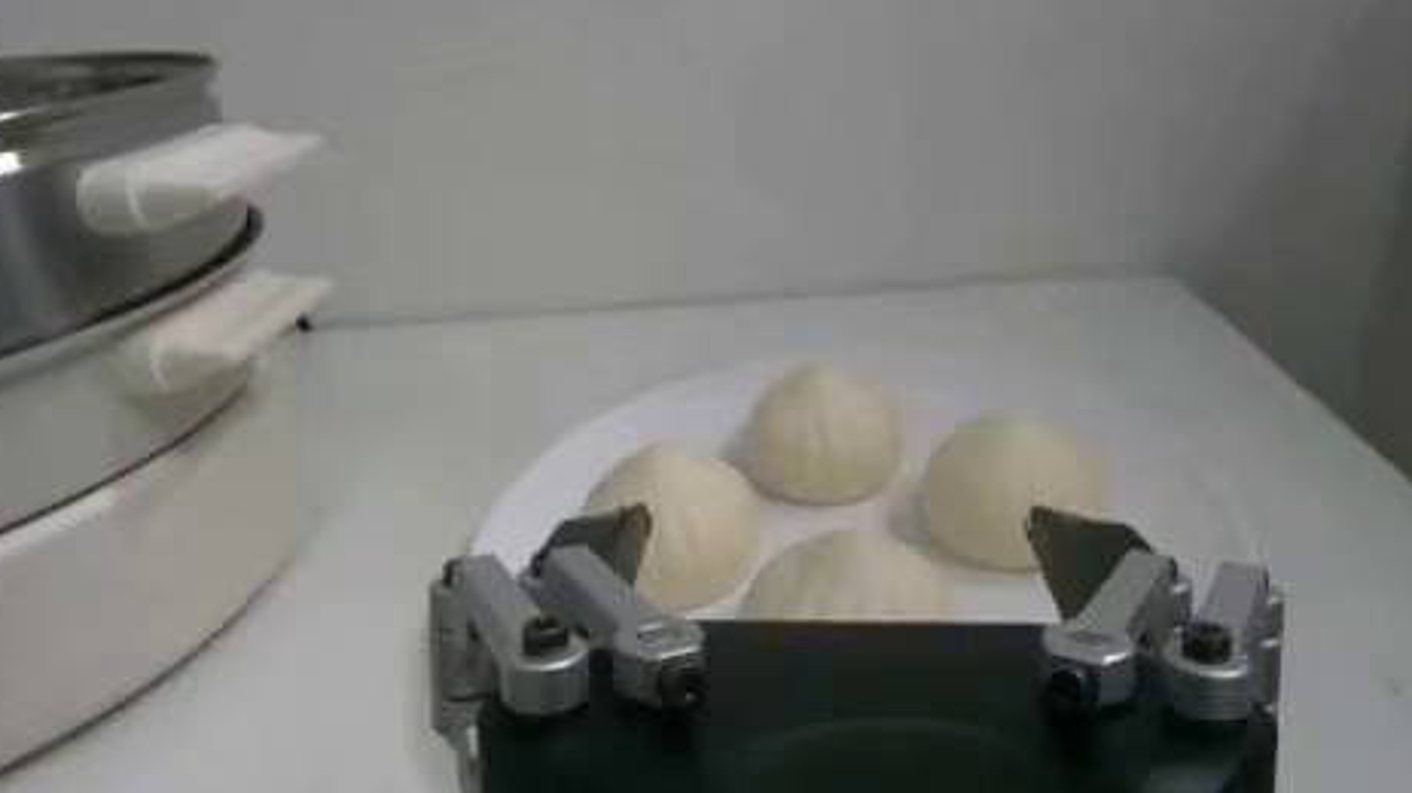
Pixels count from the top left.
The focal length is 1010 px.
Operator: i wonder if the baozi located at x=821, y=434 is wider than 10 centimetres
A) No
B) Yes
Robot: A
Operator: What's the distance from my viewpoint to the baozi located at x=821, y=434?
A) 46.6 centimetres
B) 33.2 centimetres
Robot: A
Operator: What depth does the camera see the steamer located at x=19, y=215 at?
A) 17.7 centimetres
B) 10.1 centimetres
C) 5.7 centimetres
D) 31.3 centimetres
Robot: D
